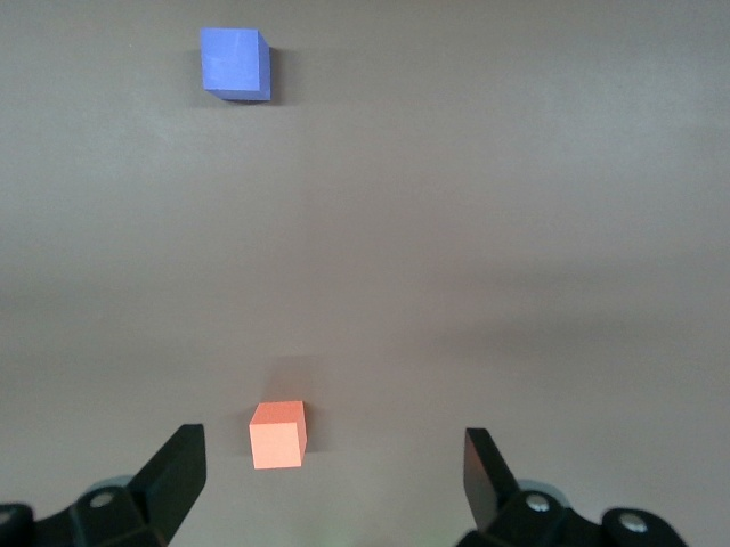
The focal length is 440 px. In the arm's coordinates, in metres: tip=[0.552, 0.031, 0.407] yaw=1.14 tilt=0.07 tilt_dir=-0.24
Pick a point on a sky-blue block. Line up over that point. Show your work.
Sky-blue block: at (234, 54)
Going straight down, the gripper lands at: (351, 263)
Error right in the image ~ -0.116 m
Error up in the image ~ 0.232 m
Image right, in the arm's axes = (cos(yaw), sin(yaw)) = (cos(1.14), sin(1.14)) = (0.418, 0.909)
Image up, in the arm's axes = (-sin(yaw), cos(yaw)) = (-0.909, 0.418)
Move = error right * image right + error up * image up = -0.116 * (0.418, 0.909) + 0.232 * (-0.909, 0.418) = (-0.259, -0.008) m
Target = tip + move = (0.552, 0.031) + (-0.259, -0.008) = (0.293, 0.023) m
Distance to move = sqrt((-0.259)**2 + (-0.008)**2) = 0.259 m
Already lined up (within 0.02 m)? 0.259 >= 0.02, so no
